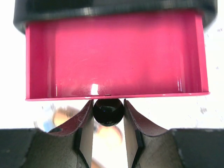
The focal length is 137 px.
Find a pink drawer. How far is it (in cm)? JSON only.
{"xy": [115, 56], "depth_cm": 13.6}
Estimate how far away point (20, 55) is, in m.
0.342
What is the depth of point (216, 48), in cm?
25.3
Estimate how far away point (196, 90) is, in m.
0.114
